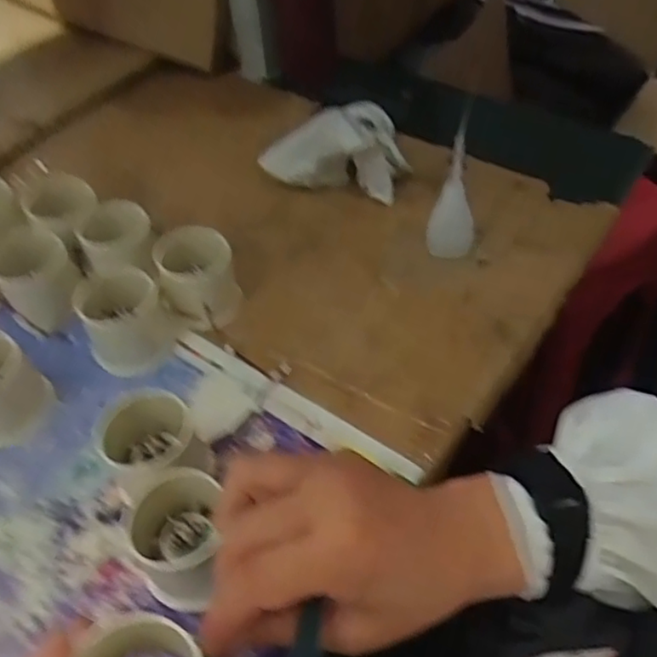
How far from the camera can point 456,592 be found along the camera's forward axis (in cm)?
26.9

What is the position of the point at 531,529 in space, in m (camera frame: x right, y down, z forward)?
(0.093, 0.092, 0.284)

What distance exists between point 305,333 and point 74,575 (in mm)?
207

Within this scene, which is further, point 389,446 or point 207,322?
point 207,322

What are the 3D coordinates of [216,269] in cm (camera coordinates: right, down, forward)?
(-7.8, -4.1, 44.0)

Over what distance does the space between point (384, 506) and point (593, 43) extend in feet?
3.672

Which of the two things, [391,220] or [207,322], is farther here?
[391,220]

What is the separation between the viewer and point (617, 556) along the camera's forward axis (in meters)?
0.292

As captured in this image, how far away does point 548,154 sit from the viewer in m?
0.743

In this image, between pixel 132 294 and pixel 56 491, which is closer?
pixel 56 491

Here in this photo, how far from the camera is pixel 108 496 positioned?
373 millimetres

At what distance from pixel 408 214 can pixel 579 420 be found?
0.815 ft

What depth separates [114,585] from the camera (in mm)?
338

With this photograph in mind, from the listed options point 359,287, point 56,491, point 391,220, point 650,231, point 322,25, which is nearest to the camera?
point 56,491

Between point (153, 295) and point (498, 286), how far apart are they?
0.830 feet

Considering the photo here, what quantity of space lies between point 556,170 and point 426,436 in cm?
50.5

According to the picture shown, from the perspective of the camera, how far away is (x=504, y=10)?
1006mm

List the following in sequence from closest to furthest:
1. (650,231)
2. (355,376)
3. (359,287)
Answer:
(355,376) < (359,287) < (650,231)

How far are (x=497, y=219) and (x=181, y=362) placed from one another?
281 mm

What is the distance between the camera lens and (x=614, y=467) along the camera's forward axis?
11.95 inches

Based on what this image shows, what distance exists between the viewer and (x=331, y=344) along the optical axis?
17.36 inches

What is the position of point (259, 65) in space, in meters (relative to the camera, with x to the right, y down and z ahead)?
(-0.078, -0.294, 0.702)

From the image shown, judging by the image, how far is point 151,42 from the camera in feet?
2.400
